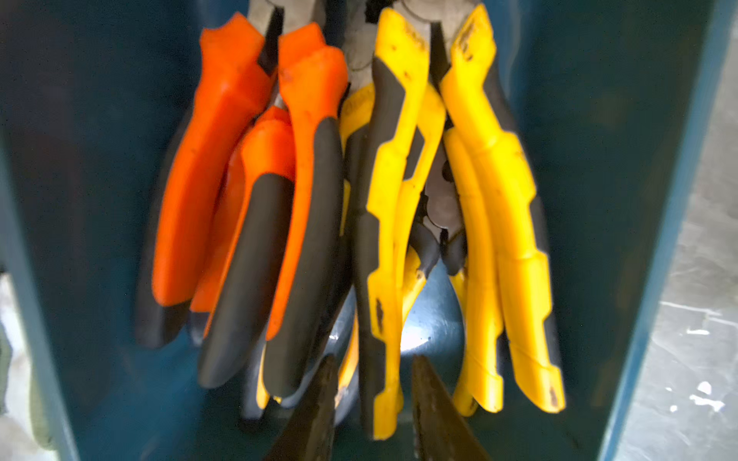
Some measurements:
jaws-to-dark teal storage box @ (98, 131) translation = left: 0.078m, up: 0.077m, forward: 0.014m
